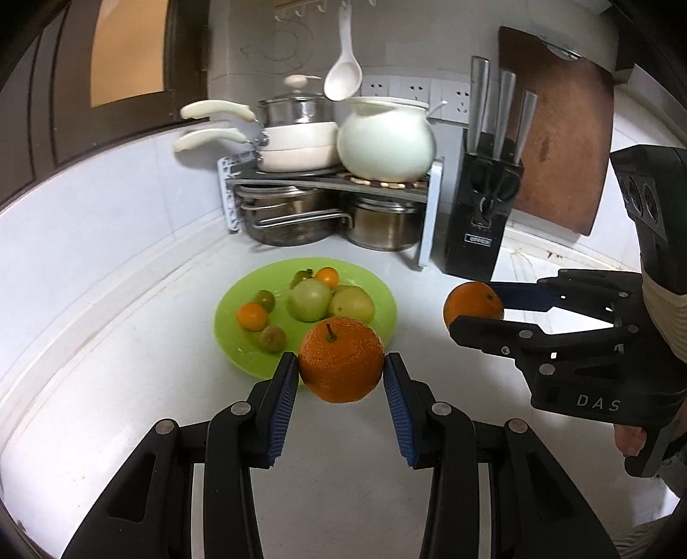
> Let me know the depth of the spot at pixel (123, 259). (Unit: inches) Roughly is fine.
13 inches
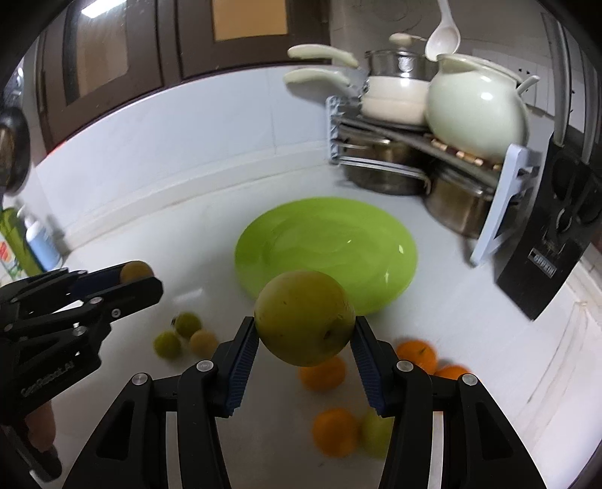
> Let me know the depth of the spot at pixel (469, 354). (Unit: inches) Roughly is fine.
7 inches
